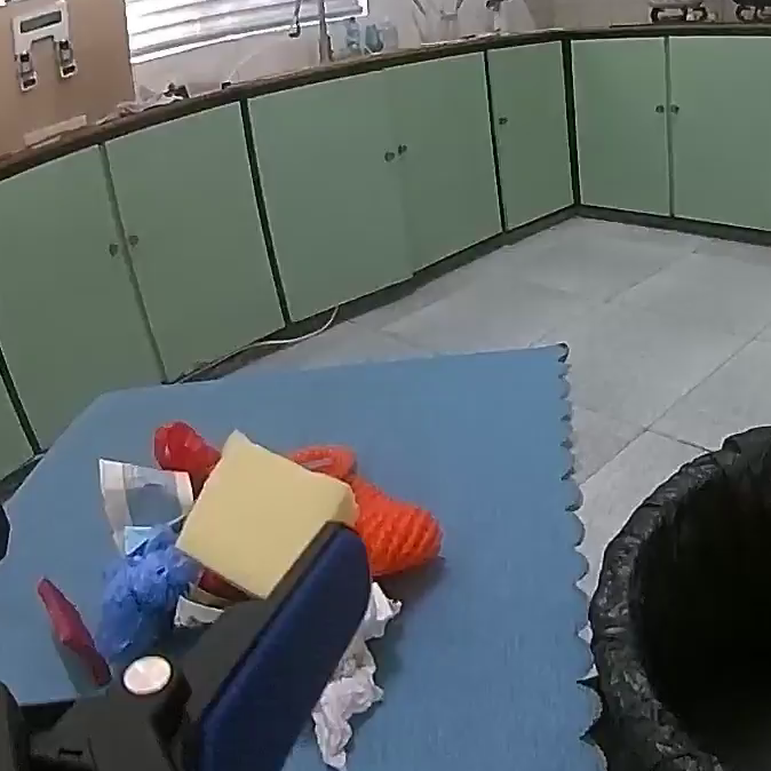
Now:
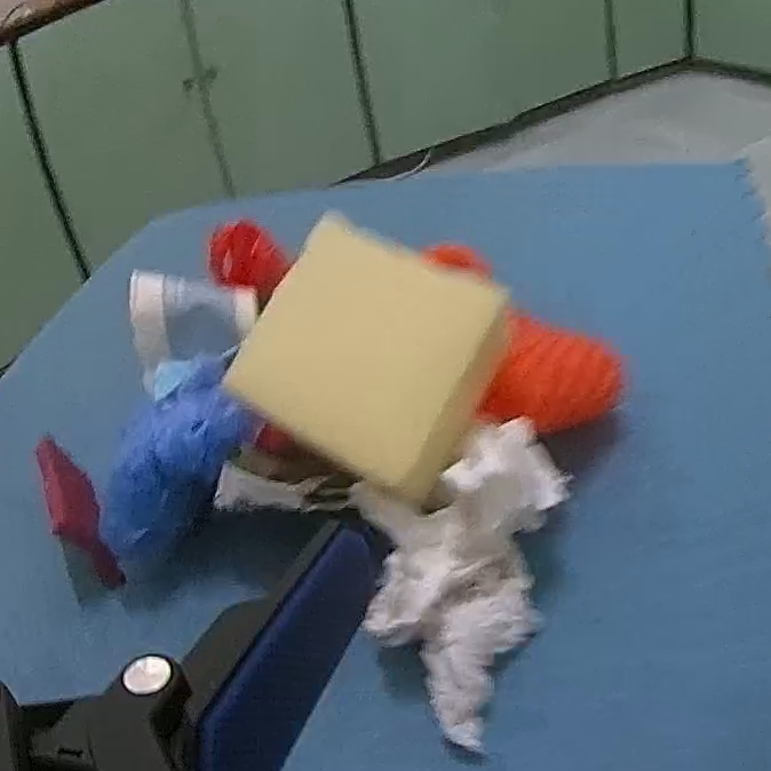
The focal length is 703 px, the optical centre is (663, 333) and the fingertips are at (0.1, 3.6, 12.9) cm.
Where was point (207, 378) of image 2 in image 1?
[164, 539]
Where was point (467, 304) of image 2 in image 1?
[327, 490]
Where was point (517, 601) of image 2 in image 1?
[368, 680]
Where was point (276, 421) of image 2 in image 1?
[211, 569]
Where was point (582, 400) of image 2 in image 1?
[409, 552]
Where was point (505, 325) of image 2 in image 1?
[353, 503]
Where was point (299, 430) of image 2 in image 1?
[226, 574]
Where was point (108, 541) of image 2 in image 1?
[101, 650]
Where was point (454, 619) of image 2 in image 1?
[327, 689]
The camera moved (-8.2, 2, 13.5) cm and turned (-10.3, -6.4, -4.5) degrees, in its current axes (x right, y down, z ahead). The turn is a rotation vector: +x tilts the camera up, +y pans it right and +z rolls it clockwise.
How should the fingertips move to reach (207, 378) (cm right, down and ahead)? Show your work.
Same point in image 1: (164, 539)
Lens distortion: too large to triangulate
Estimated depth ~ 24.7 cm
Right of the camera ~ -19.0 cm
Down from the camera ~ 1.8 cm
From the fingertips = (right, down, depth) - fingertips = (-19.0, 1.8, 24.7) - (0.1, 3.6, 12.9) = (-19.1, -1.8, 11.8) cm
Between the fingers? no
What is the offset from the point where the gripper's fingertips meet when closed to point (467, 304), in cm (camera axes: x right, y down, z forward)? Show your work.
Same point in image 1: (327, 490)
Lens distortion: too large to triangulate
Estimated depth ~ 24.4 cm
Right of the camera ~ -7.0 cm
Down from the camera ~ -1.0 cm
From the fingertips = (right, down, depth) - fingertips = (-7.0, -1.0, 24.4) - (0.1, 3.6, 12.9) = (-7.1, -4.6, 11.5) cm
Between the fingers? no
